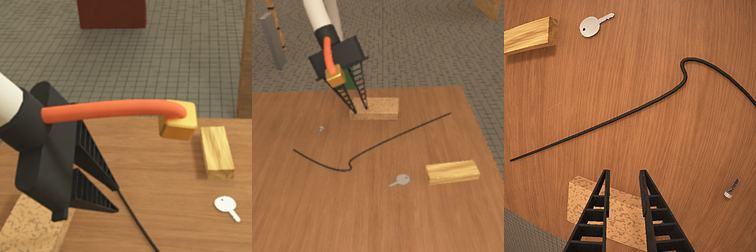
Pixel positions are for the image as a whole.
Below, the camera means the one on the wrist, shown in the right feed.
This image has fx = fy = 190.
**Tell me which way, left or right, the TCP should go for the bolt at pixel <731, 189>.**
right

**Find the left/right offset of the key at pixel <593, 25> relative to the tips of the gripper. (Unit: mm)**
left by 35 mm

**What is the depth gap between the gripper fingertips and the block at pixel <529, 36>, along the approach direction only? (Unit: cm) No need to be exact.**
17 cm

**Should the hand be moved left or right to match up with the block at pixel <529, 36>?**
left

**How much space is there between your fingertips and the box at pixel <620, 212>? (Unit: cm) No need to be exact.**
12 cm

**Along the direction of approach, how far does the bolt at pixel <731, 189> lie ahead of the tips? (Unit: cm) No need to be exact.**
2 cm

